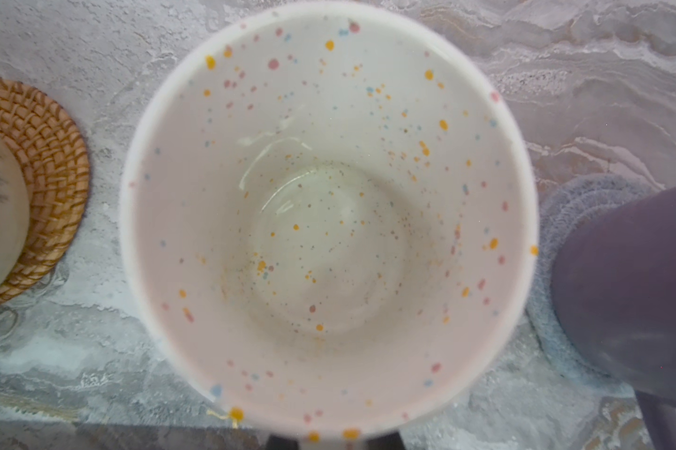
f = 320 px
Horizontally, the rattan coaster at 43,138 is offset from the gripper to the left.
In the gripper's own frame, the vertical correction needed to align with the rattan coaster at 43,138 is 5.5 centimetres up.
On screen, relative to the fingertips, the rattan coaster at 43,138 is higher.
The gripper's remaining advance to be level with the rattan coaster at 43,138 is 9.7 centimetres.
